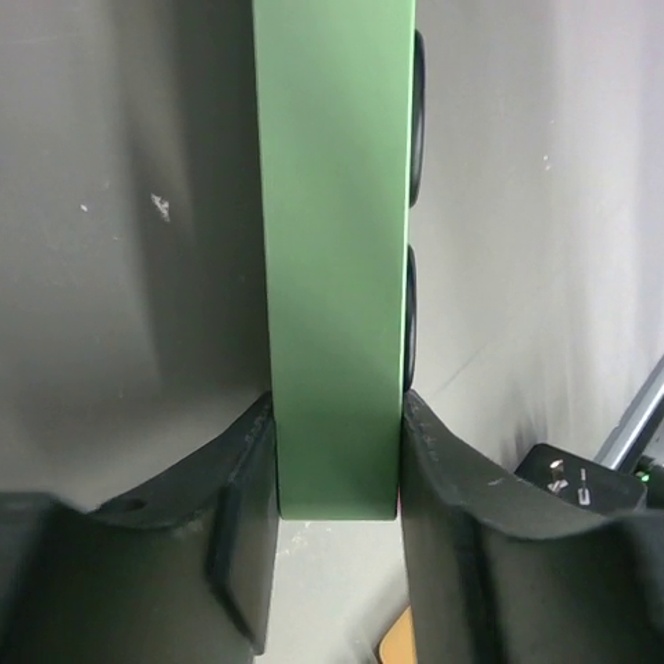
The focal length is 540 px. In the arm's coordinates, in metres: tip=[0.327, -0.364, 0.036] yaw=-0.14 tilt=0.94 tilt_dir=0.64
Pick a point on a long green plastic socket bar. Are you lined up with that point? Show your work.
Long green plastic socket bar: at (335, 58)
Going straight down, the gripper lands at: (292, 384)
Gap right in the image: about -0.022 m, ignoring height (the point only appears right of the landing spot because of the viewpoint)
Gap up in the image: about 0.080 m
Image right, in the arm's axes = (cos(yaw), sin(yaw)) = (cos(-0.14), sin(-0.14)) = (0.990, -0.140)
Image up, in the arm's axes = (-sin(yaw), cos(yaw)) = (0.140, 0.990)
Move = gap right * image right + gap up * image up = -0.022 * (0.990, -0.140) + 0.080 * (0.140, 0.990) = (-0.011, 0.082) m
Target = tip + move = (0.327, -0.364) + (-0.011, 0.082) = (0.316, -0.282) m
Distance to move = sqrt((-0.011)^2 + 0.082^2) = 0.083 m
Lined up (within 0.02 m)? 0.083 >= 0.02, so no
